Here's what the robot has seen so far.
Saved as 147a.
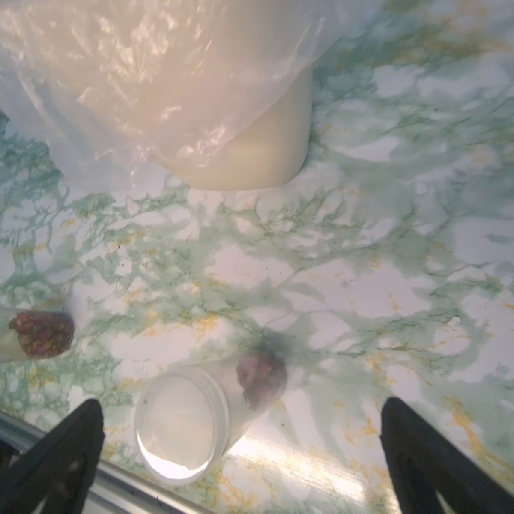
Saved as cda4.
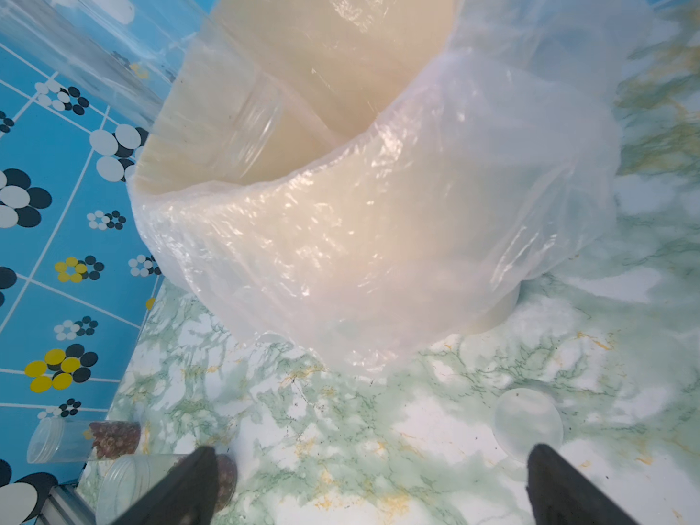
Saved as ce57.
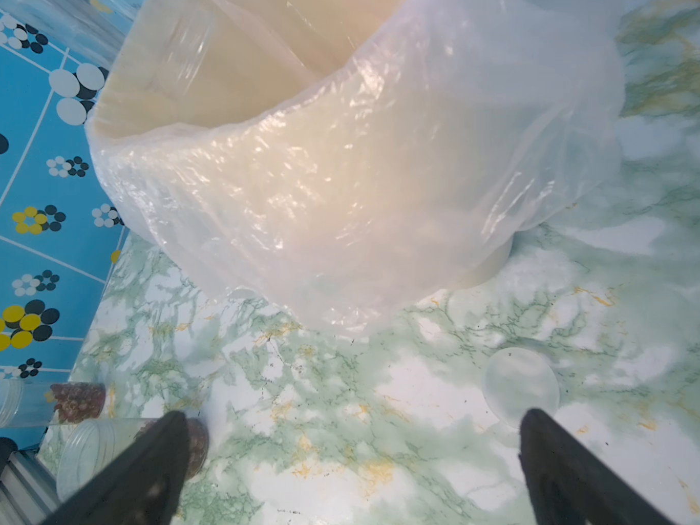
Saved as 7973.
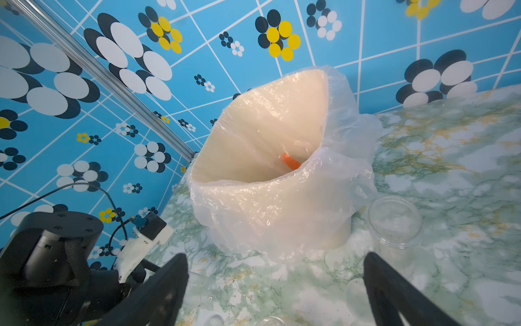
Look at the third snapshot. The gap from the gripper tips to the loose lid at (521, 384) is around 0.236 m.
